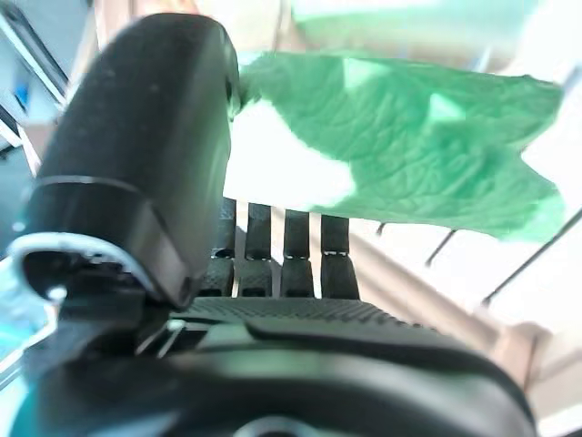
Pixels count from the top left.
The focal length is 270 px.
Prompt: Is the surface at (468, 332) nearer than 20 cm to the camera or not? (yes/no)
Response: No

